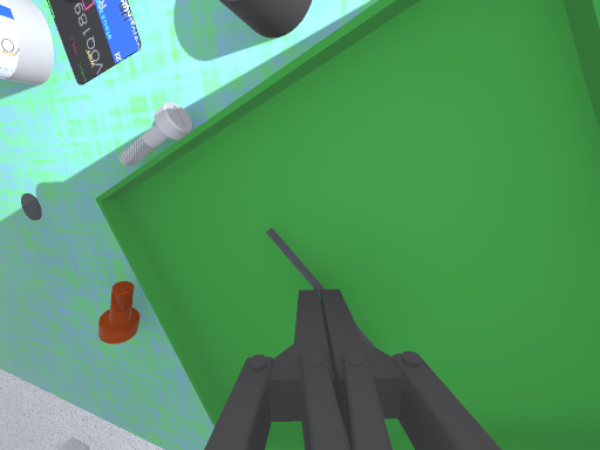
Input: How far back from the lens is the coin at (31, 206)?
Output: roughly 0.191 m
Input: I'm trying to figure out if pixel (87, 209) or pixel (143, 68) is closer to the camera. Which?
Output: pixel (143, 68)
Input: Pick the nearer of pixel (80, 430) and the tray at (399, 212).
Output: the tray at (399, 212)
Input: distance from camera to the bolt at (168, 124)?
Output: roughly 0.114 m
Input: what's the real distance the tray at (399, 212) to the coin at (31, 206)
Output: roughly 0.259 m
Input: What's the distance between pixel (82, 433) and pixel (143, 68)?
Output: roughly 2.835 m
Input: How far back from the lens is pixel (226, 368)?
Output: roughly 0.160 m
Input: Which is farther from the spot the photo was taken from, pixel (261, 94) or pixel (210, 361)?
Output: pixel (210, 361)
